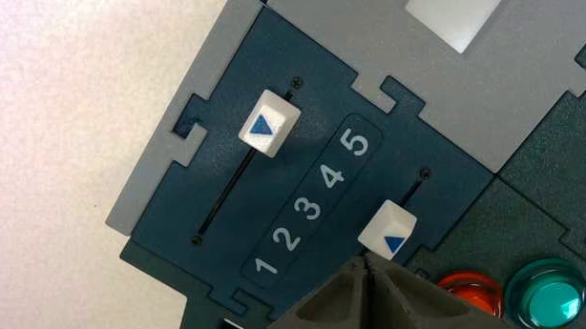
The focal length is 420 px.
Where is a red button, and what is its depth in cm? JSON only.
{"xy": [469, 284], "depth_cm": 16.1}
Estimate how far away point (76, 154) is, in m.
0.24
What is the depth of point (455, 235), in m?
0.16
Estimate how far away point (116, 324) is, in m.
0.28
